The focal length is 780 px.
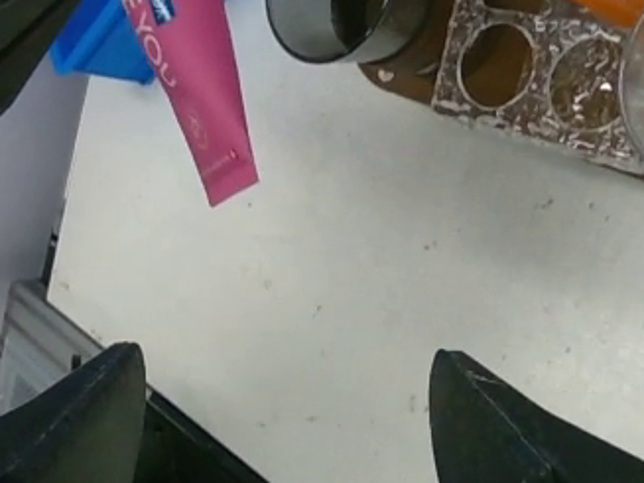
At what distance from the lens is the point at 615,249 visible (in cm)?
41.5

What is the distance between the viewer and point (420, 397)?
49.3 centimetres

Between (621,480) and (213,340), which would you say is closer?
(621,480)

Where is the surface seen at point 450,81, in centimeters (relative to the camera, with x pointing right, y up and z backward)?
(5.9, 7.3, -36.1)

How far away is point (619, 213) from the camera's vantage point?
1.357ft

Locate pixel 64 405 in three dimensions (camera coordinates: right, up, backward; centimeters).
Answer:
(-3.6, -2.3, -10.6)

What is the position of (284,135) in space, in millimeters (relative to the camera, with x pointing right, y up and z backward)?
(-28, 78, -572)

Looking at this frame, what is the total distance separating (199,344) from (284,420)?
4.23 inches

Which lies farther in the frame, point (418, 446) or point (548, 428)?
point (418, 446)

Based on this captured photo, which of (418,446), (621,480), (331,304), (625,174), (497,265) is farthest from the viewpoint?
(331,304)

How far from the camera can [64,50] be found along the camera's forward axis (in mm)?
621

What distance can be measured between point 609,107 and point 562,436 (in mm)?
245

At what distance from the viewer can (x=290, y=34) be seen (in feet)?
1.285

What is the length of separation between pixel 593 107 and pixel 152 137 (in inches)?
17.35

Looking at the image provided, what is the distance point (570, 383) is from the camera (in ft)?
1.409

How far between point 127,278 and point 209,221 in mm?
124

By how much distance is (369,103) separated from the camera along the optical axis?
52.2 centimetres

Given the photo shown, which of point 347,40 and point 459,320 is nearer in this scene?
point 347,40

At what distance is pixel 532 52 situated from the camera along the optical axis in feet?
1.095

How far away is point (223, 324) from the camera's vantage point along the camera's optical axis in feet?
2.009

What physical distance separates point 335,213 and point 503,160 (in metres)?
0.130

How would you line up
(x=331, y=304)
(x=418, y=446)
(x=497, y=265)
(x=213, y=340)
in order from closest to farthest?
(x=497, y=265) → (x=418, y=446) → (x=331, y=304) → (x=213, y=340)

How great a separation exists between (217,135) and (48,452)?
163 millimetres
